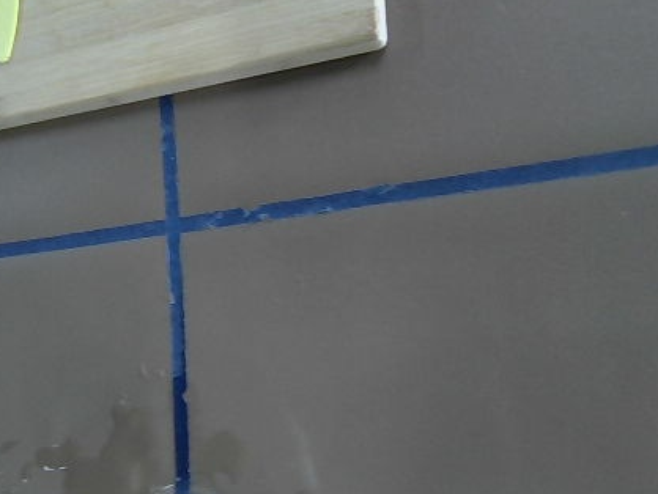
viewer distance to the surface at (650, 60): 0.368 meters.
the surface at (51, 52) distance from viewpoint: 0.469 meters.
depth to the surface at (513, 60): 0.389 meters.
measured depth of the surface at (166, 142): 0.451 meters.
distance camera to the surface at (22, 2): 0.482 meters.
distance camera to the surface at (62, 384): 0.452 meters.
